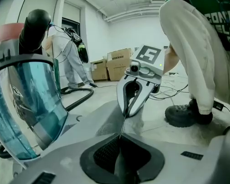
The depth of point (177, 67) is 1977 millimetres.
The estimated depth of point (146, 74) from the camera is 162 millimetres.
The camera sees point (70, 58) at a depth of 941 millimetres.
